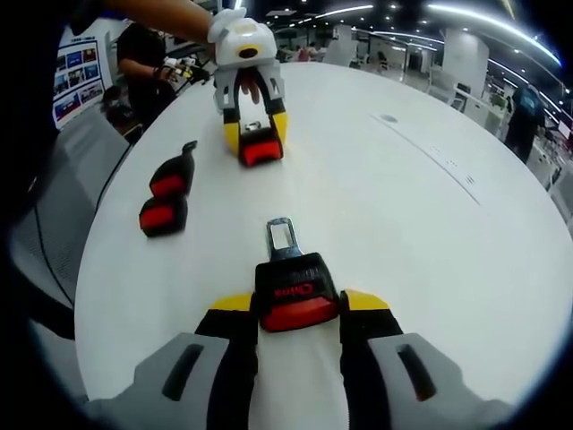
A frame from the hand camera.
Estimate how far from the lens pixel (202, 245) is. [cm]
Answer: 15.6
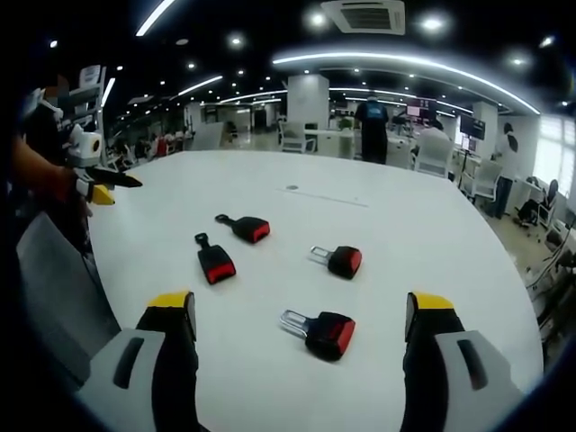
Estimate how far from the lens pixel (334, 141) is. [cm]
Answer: 293.9
